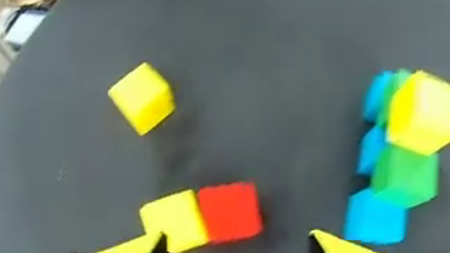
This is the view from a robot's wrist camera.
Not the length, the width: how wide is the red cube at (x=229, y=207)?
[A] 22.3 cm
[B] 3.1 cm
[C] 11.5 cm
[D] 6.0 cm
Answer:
B
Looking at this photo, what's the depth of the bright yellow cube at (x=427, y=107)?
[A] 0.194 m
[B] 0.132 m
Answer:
B
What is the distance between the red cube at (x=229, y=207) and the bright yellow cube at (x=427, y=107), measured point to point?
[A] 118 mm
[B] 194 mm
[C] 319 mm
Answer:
A
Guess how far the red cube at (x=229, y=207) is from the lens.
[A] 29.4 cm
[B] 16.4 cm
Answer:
B
